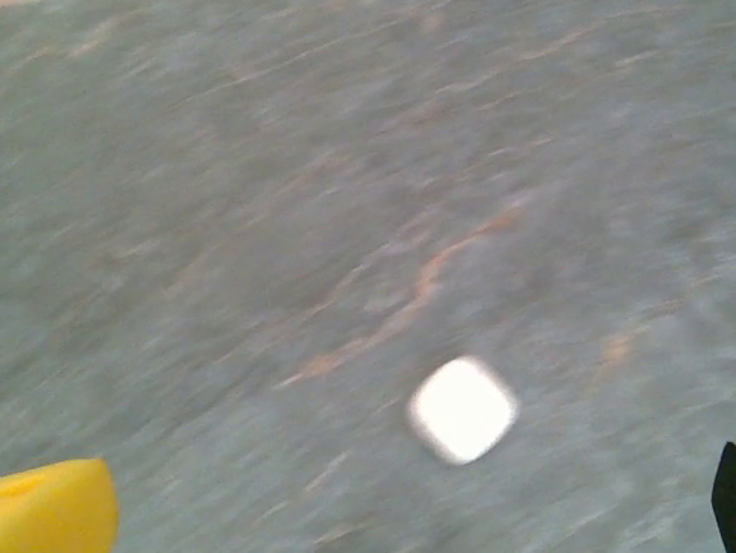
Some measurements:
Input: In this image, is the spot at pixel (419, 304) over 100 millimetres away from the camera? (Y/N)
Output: Y
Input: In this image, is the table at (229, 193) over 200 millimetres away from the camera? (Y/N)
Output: Y
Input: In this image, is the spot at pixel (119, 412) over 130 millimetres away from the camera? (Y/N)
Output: Y
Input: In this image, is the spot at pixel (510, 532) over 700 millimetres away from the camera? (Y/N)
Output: N
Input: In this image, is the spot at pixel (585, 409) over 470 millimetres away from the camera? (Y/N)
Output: N
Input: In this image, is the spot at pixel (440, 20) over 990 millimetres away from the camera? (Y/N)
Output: N
